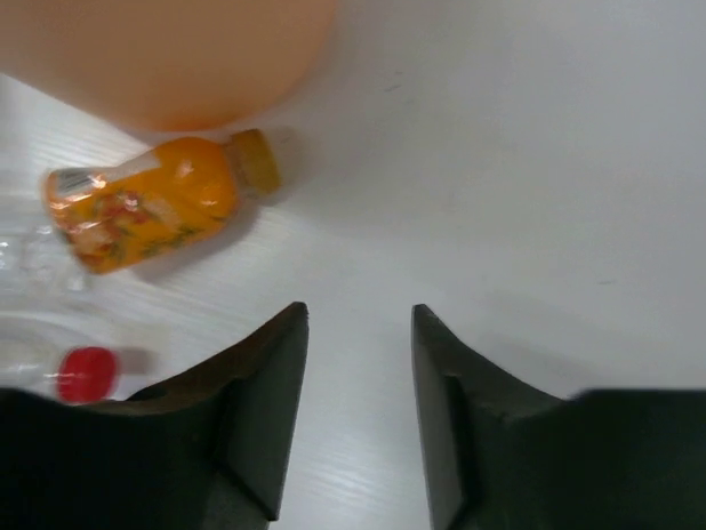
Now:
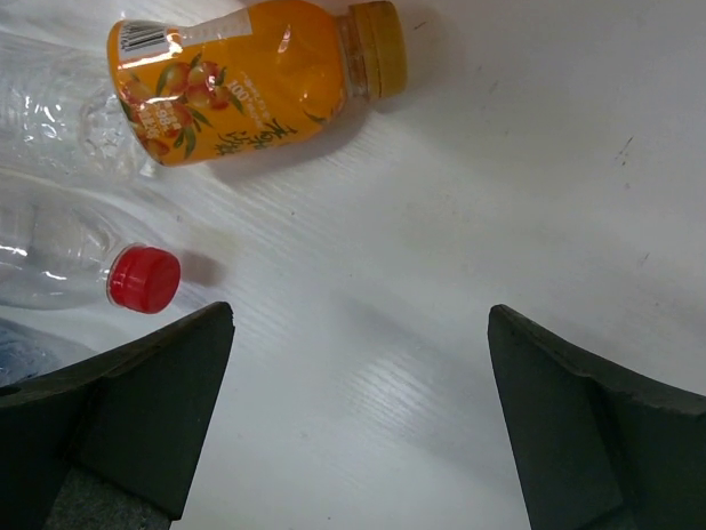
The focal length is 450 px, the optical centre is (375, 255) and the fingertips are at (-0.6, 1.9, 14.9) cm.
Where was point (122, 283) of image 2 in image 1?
[69, 383]
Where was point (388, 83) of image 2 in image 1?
[267, 185]
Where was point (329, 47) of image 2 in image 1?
[220, 166]
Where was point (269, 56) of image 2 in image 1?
[175, 180]
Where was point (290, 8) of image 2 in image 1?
[186, 144]
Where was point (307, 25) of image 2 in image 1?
[201, 154]
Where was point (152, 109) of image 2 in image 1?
[87, 232]
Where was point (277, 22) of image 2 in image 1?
[177, 155]
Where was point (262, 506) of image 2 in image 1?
out of view
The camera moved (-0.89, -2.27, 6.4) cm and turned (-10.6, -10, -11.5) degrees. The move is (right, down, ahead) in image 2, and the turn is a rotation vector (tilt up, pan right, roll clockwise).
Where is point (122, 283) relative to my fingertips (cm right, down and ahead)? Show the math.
In image 1: (69, 383)
Lens distortion: small
Corrected for the turn = (69, 383) rotated by (10.6, 10, 11.5) degrees = (169, 241)
Shift in x = 169 - 122 = 47 px
Pixels from centre = 169 - 375 = -206 px
Depth = (focal length × move right - pixels from centre × move ahead) / shift = (450 × (-0.89) - (-206) × 6.4) / 47 = (-400.5 - (-1318.4)) / 47 = 917.9 / 47 = 19.5 cm
Right of the camera = (x - centre x) × depth / focal length = (122 - 375) × 19.5 / 450 = -11.0 cm
Down from the camera = (y - centre y) × depth / focal length = (283 - 255) × 19.5 / 450 = 1.2 cm
Offset = (right, down, depth) - fingertips = (-11.0, 1.2, 19.5) - (-0.6, 1.9, 14.9) = (-10.4, -0.7, 4.6) cm
Would the fingertips close on that exact spot? no
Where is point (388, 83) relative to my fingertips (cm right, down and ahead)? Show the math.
In image 1: (267, 185)
Lens distortion: small
Corrected for the turn = (267, 185) rotated by (10.6, 10, 11.5) degrees = (369, 86)
Shift in x = 369 - 388 = -19 px
Pixels from centre = 369 - 375 = -6 px
Depth = (focal length × move right - pixels from centre × move ahead) / shift = (450 × (-0.89) - (-6) × 6.4) / (-19) = (-400.5 - (-38.4)) / (-19) = -362.1 / (-19) = 19.1 cm
Right of the camera = (x - centre x) × depth / focal length = (388 - 375) × 19.1 / 450 = 0.6 cm
Down from the camera = (y - centre y) × depth / focal length = (83 - 255) × 19.1 / 450 = -7.3 cm
Offset = (right, down, depth) - fingertips = (0.6, -7.3, 19.1) - (-0.6, 1.9, 14.9) = (1.2, -9.2, 4.2) cm
Would the fingertips close on that exact spot? no
